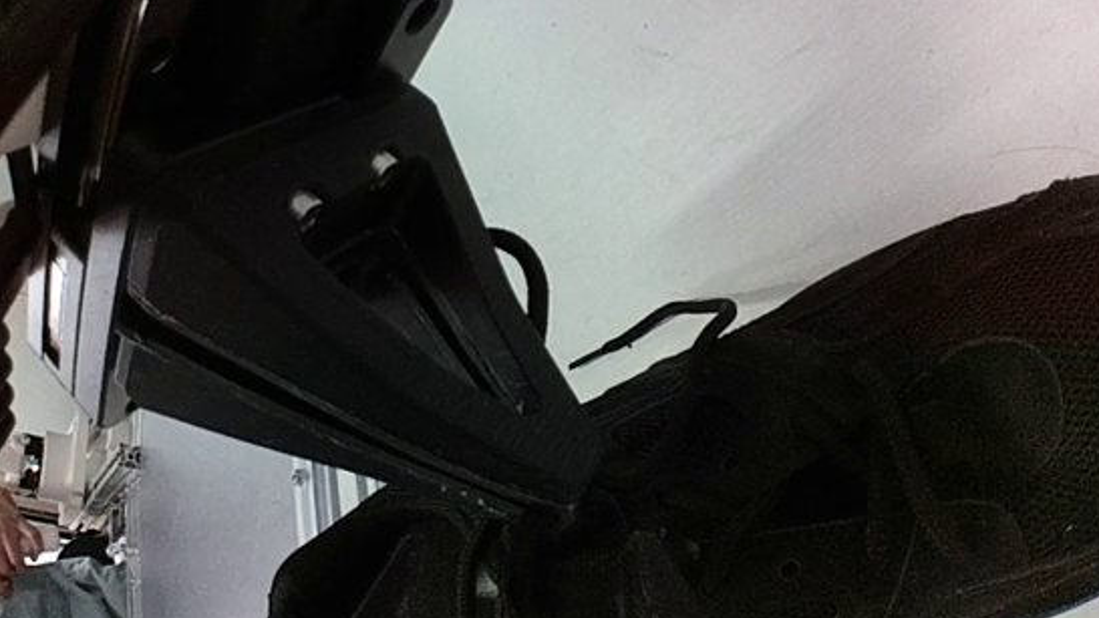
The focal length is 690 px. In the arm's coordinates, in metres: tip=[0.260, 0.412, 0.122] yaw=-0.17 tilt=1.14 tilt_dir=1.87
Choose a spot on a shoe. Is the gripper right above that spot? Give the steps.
Shoe: pixel (922, 459)
Where the gripper would land: (838, 529)
Error right in the image: about 0.045 m
Error up in the image: about 0.011 m
Image right, in the arm's axes = (cos(yaw), sin(yaw)) = (cos(-0.17), sin(-0.17)) = (0.986, -0.169)
Image up, in the arm's axes = (-sin(yaw), cos(yaw)) = (0.169, 0.986)
Move = error right * image right + error up * image up = 0.045 * (0.986, -0.169) + 0.011 * (0.169, 0.986) = (0.046, 0.003) m
New position = tip + move = (0.260, 0.412) + (0.046, 0.003) = (0.306, 0.415) m
Distance to move = sqrt(0.046^2 + 0.003^2) = 0.046 m
Lined up (within 0.02 m)? 0.046 >= 0.02, so no
